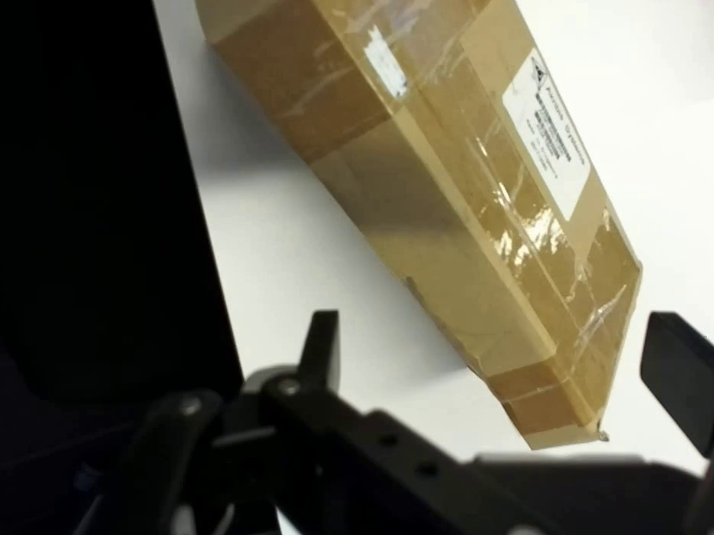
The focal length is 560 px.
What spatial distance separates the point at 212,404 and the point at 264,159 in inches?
8.47

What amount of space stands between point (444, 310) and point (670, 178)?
0.26 metres

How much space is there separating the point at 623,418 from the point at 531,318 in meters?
0.28

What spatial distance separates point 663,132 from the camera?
39.6cm

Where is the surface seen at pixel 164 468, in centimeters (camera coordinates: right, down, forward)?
(-3.1, 3.2, 9.2)

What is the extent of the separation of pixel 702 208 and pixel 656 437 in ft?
0.68

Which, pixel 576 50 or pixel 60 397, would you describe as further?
pixel 60 397

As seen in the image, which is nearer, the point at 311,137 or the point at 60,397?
the point at 311,137

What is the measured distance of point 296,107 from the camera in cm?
21.5

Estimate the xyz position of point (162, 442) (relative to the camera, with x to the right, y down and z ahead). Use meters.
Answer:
(-0.034, 0.030, 0.099)

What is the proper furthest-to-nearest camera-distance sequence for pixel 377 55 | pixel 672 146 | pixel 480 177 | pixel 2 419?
pixel 2 419 > pixel 672 146 > pixel 480 177 > pixel 377 55

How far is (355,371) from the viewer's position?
364mm

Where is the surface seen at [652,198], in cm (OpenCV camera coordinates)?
(22.0, -5.2, 41.0)

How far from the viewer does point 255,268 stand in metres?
0.32

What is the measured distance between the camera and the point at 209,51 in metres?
0.28

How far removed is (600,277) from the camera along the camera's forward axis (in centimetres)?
31.0

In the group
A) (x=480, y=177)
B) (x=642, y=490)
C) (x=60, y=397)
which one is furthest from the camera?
(x=60, y=397)

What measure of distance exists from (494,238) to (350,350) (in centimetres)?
14.7

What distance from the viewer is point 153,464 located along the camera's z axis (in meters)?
0.09

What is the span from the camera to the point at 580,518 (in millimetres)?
82

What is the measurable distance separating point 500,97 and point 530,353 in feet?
0.40

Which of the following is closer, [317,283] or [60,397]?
[317,283]

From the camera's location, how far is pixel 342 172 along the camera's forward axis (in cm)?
22.9
